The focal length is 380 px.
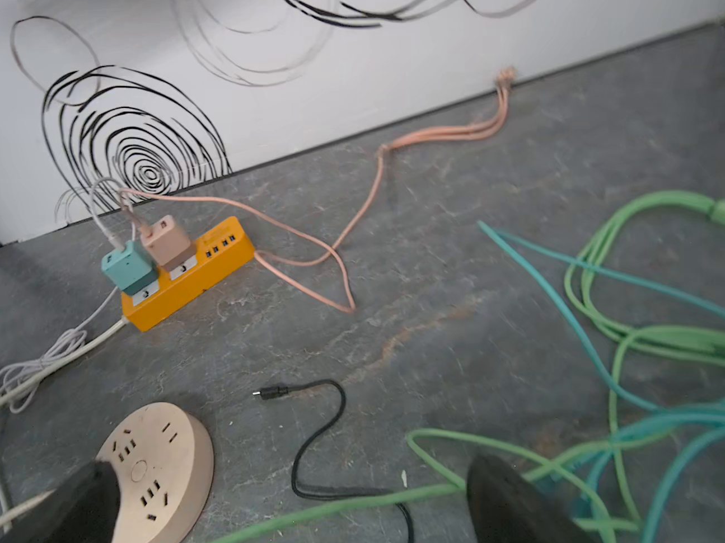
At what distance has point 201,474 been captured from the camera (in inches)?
10.42

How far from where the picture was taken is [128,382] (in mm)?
354

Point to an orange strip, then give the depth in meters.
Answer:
(196, 271), 0.387 meters

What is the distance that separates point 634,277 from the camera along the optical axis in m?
0.30

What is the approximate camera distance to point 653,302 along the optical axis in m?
0.29

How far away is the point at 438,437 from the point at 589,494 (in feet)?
0.26

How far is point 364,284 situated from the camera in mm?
355

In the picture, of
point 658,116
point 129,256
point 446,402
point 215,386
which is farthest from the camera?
point 658,116

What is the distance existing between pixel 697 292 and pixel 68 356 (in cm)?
54.6

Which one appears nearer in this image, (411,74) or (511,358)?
(511,358)

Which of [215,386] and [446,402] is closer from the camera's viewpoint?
[446,402]

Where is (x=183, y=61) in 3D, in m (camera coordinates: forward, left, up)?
(0.463, 0.241, 0.267)

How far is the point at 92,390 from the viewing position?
0.36 meters

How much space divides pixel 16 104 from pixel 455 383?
70.6cm

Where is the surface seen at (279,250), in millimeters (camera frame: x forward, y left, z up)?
(412, 95, 22)

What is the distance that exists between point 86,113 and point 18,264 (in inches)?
11.54

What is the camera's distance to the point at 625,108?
0.40 m

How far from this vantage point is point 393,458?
0.26m

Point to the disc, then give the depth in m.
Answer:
(162,480), 0.256 m
